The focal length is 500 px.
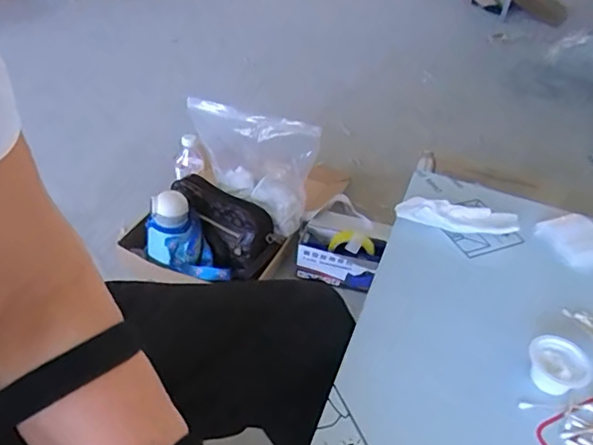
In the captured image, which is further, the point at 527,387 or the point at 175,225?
the point at 175,225

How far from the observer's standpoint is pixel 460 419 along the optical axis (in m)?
0.438

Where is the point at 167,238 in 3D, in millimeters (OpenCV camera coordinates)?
(-257, 32, 1031)

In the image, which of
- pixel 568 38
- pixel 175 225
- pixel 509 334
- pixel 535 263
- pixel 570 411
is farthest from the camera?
pixel 568 38

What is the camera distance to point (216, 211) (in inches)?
43.34

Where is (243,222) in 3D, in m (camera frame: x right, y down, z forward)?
(-0.111, 0.001, 1.081)

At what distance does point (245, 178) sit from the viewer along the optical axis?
1.173m

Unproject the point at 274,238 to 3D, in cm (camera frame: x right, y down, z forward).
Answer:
(-4.7, 3.5, 112.2)

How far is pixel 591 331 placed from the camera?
19.69 inches

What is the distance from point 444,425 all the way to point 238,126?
2.490 feet

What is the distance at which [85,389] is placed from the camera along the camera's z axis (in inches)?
11.06

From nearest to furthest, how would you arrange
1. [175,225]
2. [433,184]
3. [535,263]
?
1. [535,263]
2. [433,184]
3. [175,225]

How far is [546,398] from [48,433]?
392mm

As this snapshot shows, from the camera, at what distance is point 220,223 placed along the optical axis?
109.7cm

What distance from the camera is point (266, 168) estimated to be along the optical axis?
1.183 meters

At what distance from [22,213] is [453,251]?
472mm

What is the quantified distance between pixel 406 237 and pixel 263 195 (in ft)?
1.924

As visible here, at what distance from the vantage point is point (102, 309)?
11.89 inches

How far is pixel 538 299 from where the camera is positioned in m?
0.551

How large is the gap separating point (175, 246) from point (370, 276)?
413 mm

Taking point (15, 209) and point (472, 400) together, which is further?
point (472, 400)

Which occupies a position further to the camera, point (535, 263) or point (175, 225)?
point (175, 225)

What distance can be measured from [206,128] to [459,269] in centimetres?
81.1
